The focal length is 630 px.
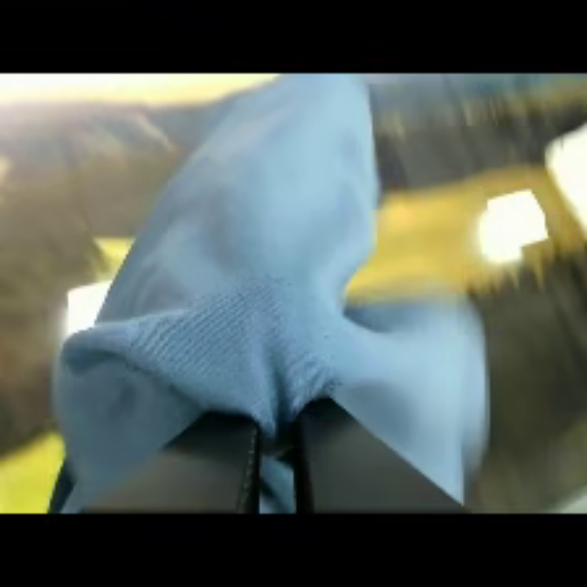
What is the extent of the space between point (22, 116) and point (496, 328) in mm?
446

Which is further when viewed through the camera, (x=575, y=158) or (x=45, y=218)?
(x=575, y=158)

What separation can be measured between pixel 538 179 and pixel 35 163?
48.6cm

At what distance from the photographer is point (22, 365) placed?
45.1cm

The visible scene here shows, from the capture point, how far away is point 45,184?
0.485m

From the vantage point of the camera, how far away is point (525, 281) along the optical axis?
607mm

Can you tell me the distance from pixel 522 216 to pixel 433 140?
4.65 inches

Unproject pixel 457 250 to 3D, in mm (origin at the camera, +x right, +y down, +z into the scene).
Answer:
(173, -50, 593)

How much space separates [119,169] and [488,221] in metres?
0.351

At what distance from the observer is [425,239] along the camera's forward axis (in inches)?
23.05

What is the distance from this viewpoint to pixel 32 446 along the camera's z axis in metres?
0.441

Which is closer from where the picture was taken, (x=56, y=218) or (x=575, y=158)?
(x=56, y=218)

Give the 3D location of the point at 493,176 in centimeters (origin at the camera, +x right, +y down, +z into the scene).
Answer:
(22.1, -12.7, 63.1)

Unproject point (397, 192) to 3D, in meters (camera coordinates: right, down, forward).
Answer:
(0.115, -0.104, 0.588)

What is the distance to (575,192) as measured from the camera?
25.78 inches

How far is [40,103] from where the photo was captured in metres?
0.498

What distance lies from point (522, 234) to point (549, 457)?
215mm

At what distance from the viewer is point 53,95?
0.503 meters

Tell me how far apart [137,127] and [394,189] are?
0.239 m

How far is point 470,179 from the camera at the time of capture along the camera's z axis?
2.034ft
